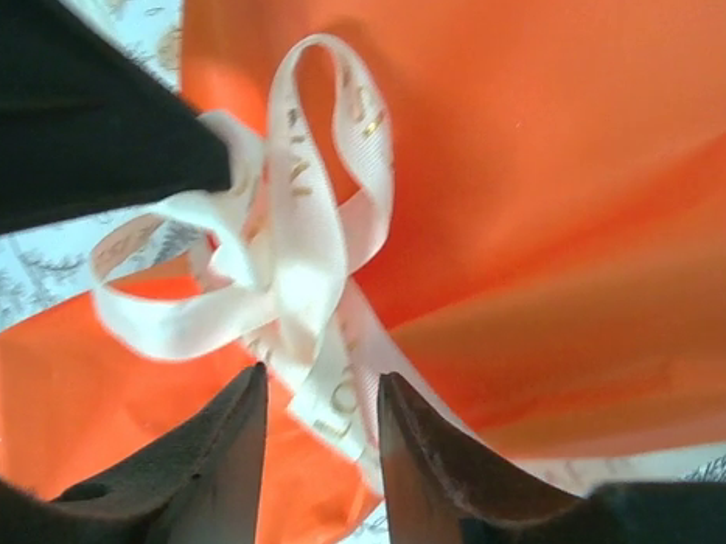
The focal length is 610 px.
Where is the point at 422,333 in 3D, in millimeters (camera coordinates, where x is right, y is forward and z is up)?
(16, 168, -17)

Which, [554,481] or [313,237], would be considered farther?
[554,481]

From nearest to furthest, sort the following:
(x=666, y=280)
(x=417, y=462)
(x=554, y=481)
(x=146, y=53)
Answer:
(x=417, y=462) < (x=666, y=280) < (x=554, y=481) < (x=146, y=53)

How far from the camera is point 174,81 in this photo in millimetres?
259

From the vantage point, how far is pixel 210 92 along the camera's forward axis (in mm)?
198

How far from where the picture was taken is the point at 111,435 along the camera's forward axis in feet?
0.742

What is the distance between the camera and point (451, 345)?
16.6cm

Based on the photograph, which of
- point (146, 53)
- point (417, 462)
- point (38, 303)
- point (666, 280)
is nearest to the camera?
point (417, 462)

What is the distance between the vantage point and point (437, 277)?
0.587 ft

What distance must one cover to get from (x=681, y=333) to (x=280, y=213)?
102mm

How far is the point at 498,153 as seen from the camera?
0.577 feet

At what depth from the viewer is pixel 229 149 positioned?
154mm

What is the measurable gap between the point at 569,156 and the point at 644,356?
5.6 cm

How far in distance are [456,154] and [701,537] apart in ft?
0.497

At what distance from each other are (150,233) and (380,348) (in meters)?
0.143

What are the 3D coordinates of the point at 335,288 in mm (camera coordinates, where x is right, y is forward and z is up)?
(-7, 159, -4)

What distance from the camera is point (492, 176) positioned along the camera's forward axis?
0.579 feet

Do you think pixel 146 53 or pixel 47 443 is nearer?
pixel 47 443

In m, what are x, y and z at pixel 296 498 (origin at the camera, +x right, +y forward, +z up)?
(-0.020, 0.181, -0.069)

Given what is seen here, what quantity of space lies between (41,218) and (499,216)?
11.7cm

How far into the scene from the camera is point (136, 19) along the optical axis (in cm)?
26.6

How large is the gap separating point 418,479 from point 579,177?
0.367 ft

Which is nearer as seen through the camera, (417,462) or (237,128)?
(417,462)
